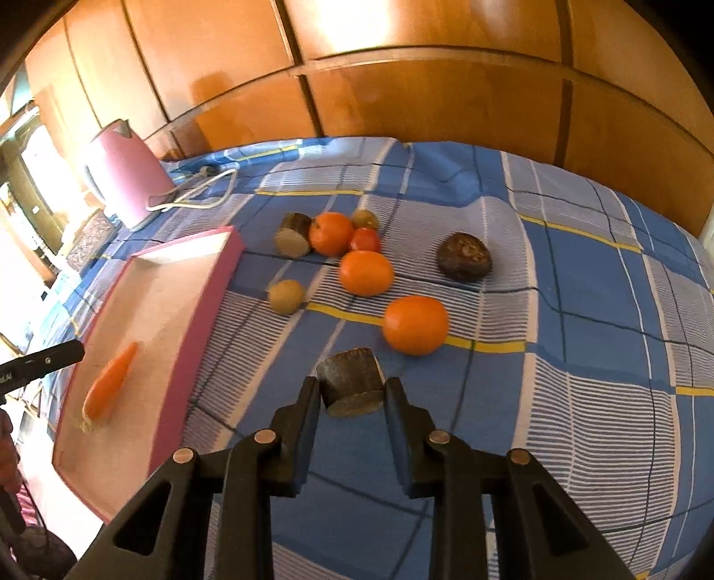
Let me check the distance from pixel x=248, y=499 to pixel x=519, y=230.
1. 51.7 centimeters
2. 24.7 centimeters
2
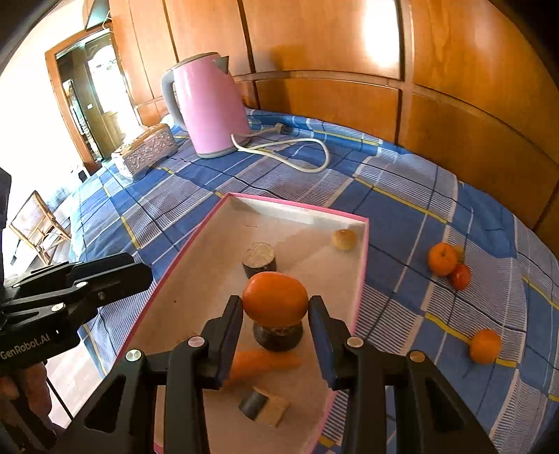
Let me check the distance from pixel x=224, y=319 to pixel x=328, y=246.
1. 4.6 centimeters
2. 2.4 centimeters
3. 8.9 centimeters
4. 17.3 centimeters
4
